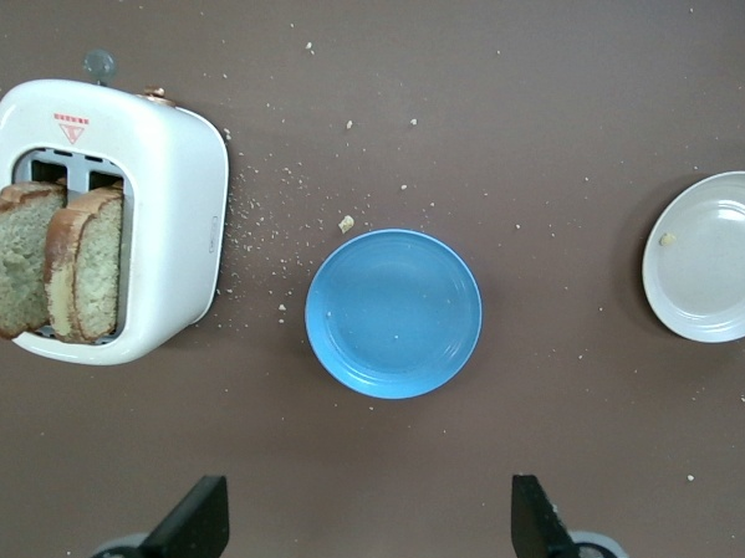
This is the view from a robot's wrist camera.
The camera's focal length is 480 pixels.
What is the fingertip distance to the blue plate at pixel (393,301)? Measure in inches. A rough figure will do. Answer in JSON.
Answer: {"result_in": 16}
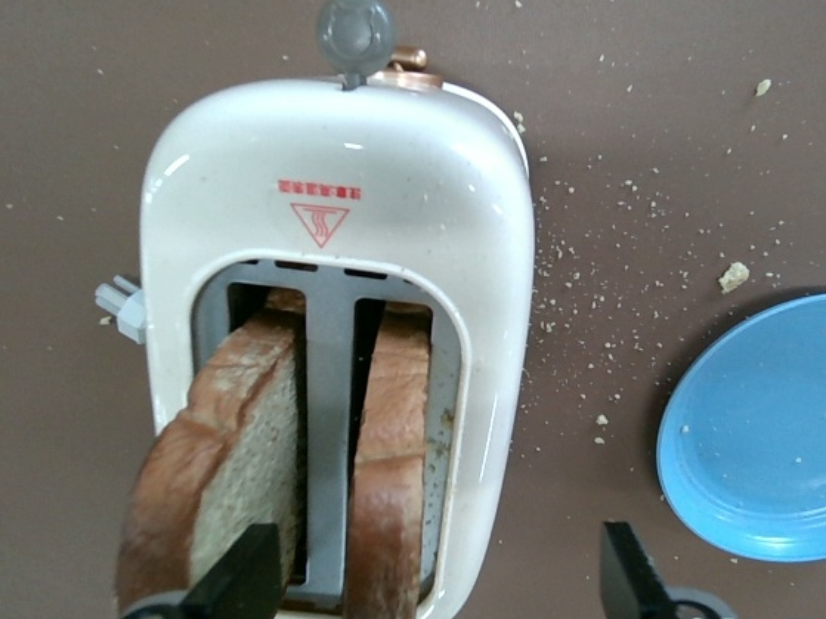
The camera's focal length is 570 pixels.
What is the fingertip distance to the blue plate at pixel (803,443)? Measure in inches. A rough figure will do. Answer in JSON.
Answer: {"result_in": 12}
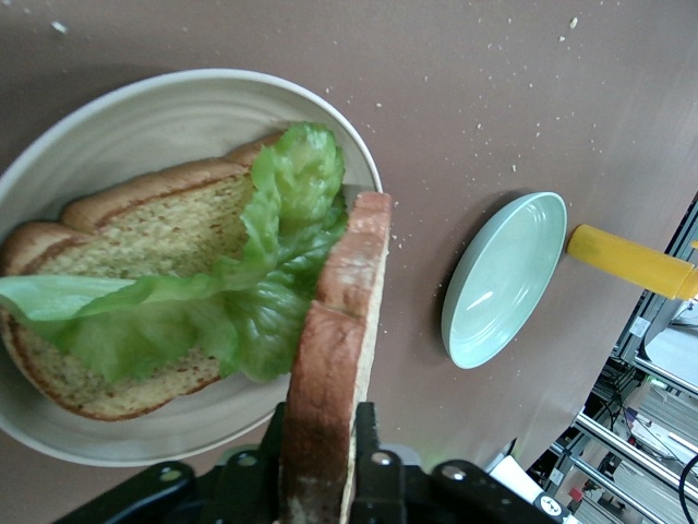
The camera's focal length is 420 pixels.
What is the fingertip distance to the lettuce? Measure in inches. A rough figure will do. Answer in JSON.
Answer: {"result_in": 3}
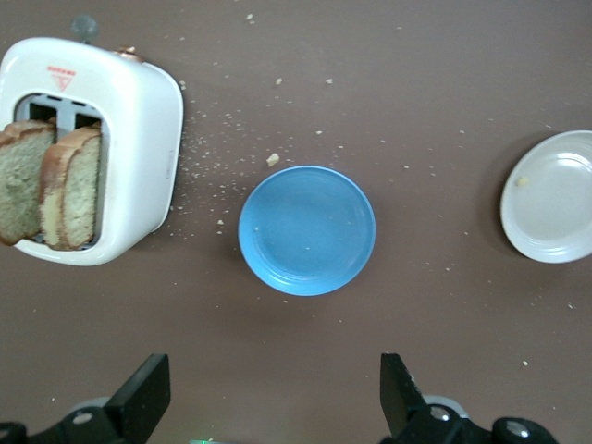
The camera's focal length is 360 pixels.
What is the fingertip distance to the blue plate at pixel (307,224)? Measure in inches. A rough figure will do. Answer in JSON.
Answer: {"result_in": 15}
